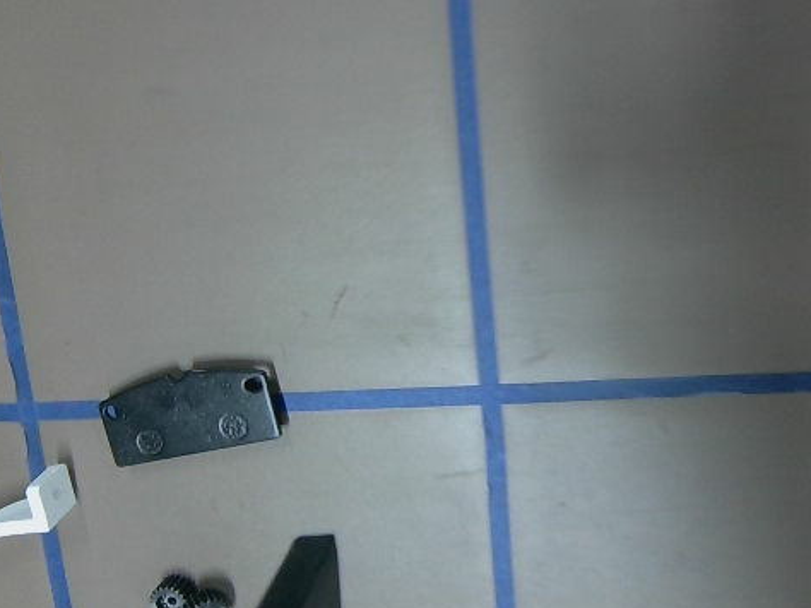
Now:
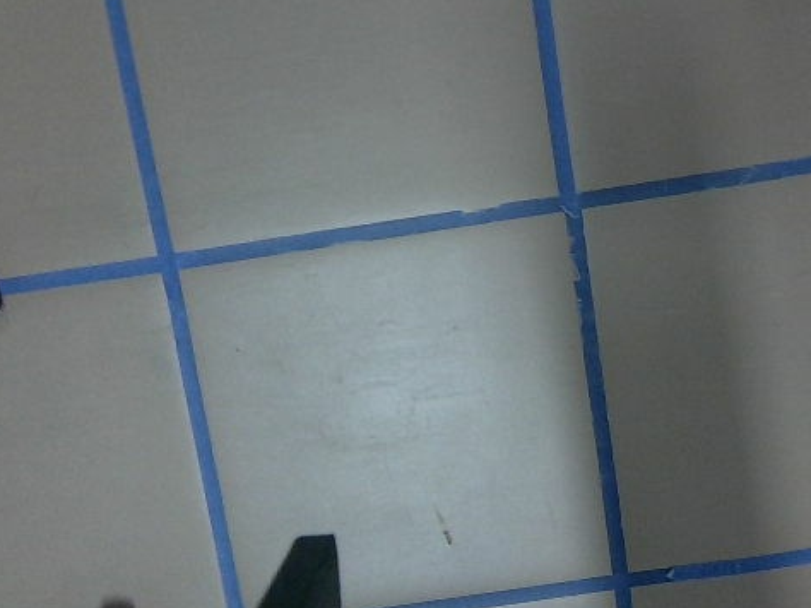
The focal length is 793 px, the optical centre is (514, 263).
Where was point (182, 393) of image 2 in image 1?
[488, 545]
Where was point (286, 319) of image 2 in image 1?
[627, 475]
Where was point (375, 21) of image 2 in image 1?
[797, 125]
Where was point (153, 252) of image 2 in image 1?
[474, 381]
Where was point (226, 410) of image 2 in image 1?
[539, 570]
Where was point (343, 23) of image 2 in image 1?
[754, 124]
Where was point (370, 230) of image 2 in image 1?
[748, 381]
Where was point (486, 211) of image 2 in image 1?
out of view
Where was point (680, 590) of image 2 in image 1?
out of view
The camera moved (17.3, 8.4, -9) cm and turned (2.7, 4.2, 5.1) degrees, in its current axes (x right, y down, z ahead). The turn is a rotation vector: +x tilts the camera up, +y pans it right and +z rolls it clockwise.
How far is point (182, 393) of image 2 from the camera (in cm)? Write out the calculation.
In image 1: (488, 545)
Lens distortion: small
Corrected for the turn = (488, 545) rotated by (-2.7, -4.2, -5.1) degrees = (456, 593)
Disparity in x = 456 - 182 = 274 px
Pixels from centre = 456 - 514 = -58 px
Depth = (focal length * move right - pixels from centre * move ahead) / disparity = (793 * 17.3 - (-58) * (-9)) / 274 = (13718.9 - 522) / 274 = 13196.9 / 274 = 48.2 cm
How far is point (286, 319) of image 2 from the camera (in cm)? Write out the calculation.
In image 1: (627, 475)
Lens distortion: small
Corrected for the turn = (627, 475) rotated by (-2.7, -4.2, -5.1) degrees = (589, 505)
Disparity in x = 589 - 286 = 303 px
Pixels from centre = 589 - 514 = 75 px
Depth = (focal length * move right - pixels from centre * move ahead) / disparity = (793 * 17.3 - 75 * (-9)) / 303 = (13718.9 - (-675)) / 303 = 14393.9 / 303 = 47.5 cm
